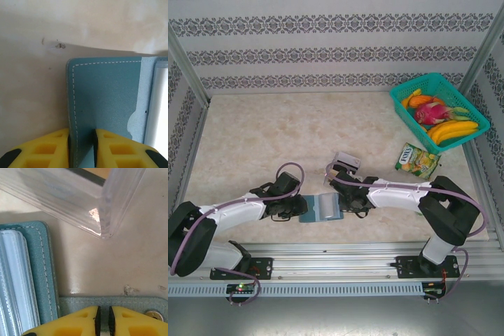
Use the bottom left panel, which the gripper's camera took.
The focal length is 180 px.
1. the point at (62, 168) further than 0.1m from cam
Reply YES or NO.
NO.
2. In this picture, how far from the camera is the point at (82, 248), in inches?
4in.
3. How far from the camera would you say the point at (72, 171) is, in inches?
3in.
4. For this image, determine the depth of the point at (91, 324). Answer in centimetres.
7cm.
